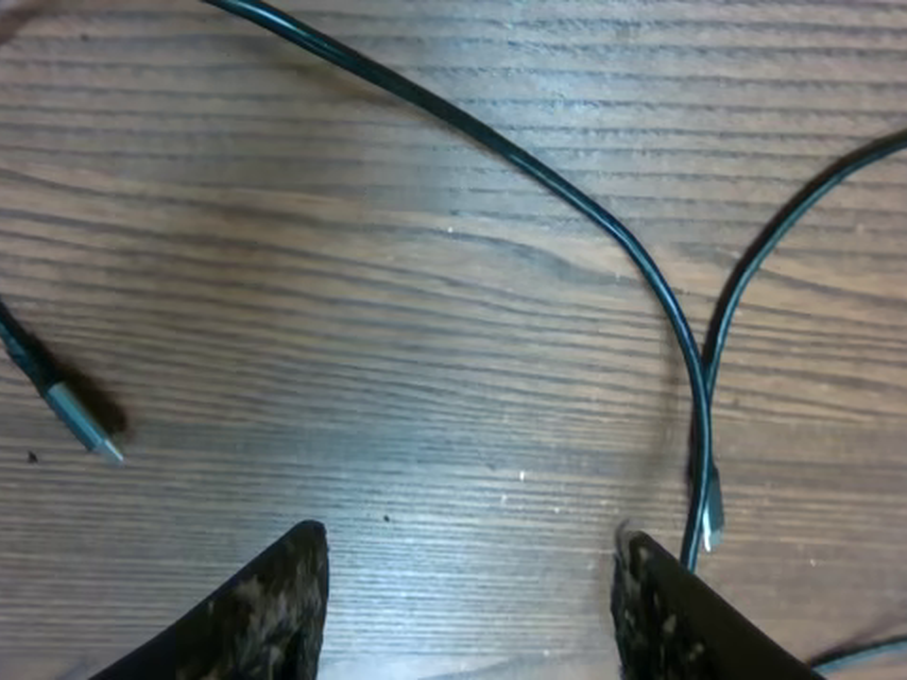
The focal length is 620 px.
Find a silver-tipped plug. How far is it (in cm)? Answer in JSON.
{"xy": [85, 425], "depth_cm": 17.6}
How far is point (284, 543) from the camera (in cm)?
8.3
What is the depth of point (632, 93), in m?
0.18
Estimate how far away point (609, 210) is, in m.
0.19
